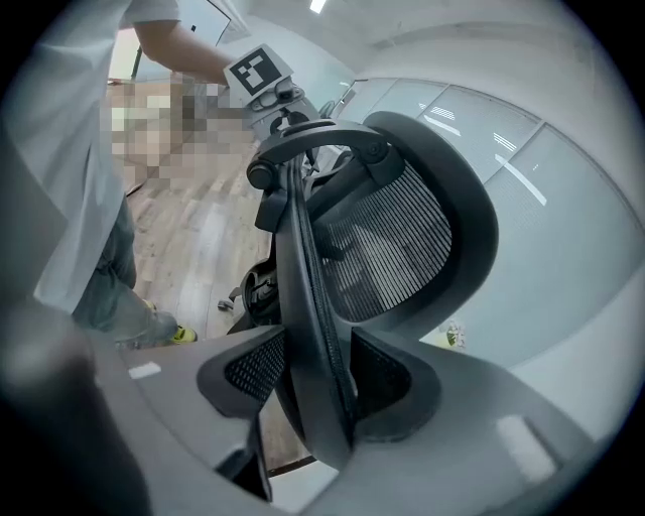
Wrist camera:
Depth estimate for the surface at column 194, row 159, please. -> Estimated at 1552 mm.
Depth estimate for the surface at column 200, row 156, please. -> Estimated at 1641 mm.
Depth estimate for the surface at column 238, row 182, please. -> Estimated at 1825 mm.
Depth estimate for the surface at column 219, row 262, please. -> Estimated at 1160 mm.
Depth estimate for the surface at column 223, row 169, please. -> Estimated at 1787 mm.
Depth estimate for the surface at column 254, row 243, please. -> Estimated at 1461 mm.
